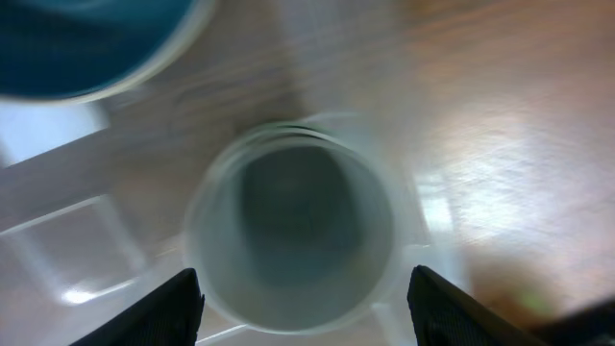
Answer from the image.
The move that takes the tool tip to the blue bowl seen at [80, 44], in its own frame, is 13.9 cm left, 6.0 cm up and 13.4 cm forward.
